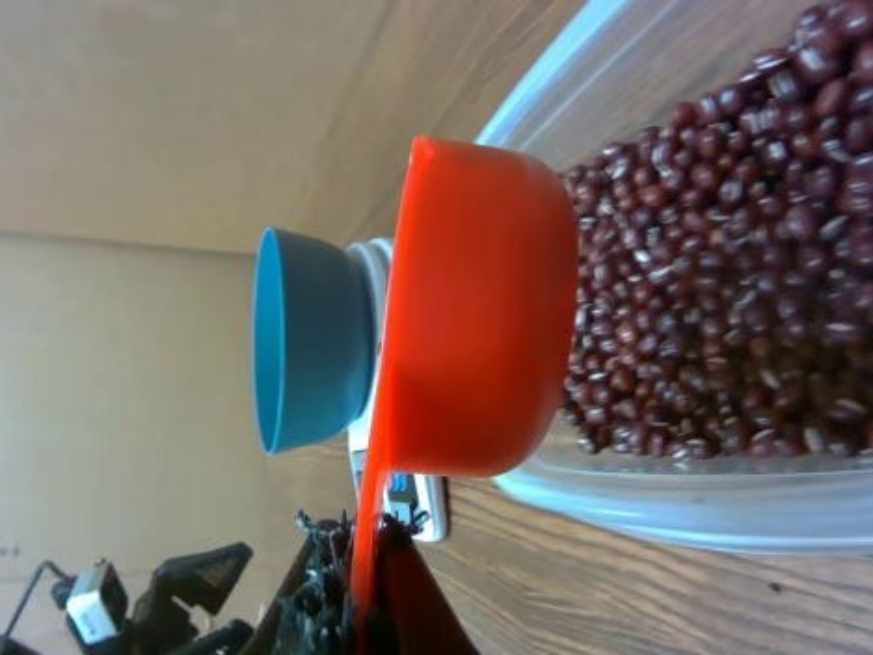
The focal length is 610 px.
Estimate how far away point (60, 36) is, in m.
0.552
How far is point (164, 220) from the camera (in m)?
1.001
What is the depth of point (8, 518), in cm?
101.0
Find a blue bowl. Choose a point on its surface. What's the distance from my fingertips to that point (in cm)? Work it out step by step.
Where the fingertips would meet: at (373, 554), depth ≈ 9.5 cm
Blue bowl: at (315, 335), depth ≈ 37.7 cm
Forward = object depth − fingertip depth = 37.7 − 9.5 = 28.2 cm
Right of the fingertips ≈ -3.7 cm
Down from the fingertips ≈ -3.2 cm
Total distance = √(forward² + right² + down²) = √(28.2² + (-3.7)² + (-3.2)²) = 28.6 cm
